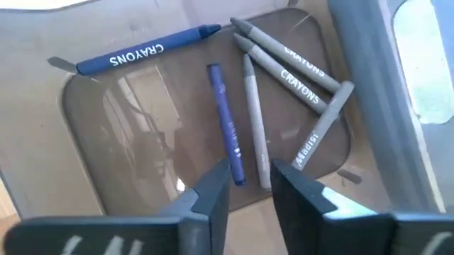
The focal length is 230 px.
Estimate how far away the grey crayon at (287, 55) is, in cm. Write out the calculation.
True size ≈ 8.3 cm
Opposite edges: (231, 18), (338, 89)
Size in the image = √((338 − 231)² + (89 − 18)²) = 128 px
Distance from the camera = focal length × true size / size in the image = 230 × 8.3 / 128 = 14.9 cm
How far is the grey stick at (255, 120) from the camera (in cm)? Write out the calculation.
True size ≈ 8.8 cm
Opposite edges: (245, 54), (267, 189)
Size in the image = √((267 − 245)² + (189 − 54)²) = 137 px
Distance from the camera = focal length × true size / size in the image = 230 × 8.8 / 137 = 14.8 cm
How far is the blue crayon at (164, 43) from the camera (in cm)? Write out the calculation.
True size ≈ 8.8 cm
Opposite edges: (78, 71), (220, 26)
Size in the image = √((220 − 78)² + (71 − 26)²) = 149 px
Distance from the camera = focal length × true size / size in the image = 230 × 8.8 / 149 = 13.6 cm
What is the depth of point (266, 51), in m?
0.15
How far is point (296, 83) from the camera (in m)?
0.15
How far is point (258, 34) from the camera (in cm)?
14.3
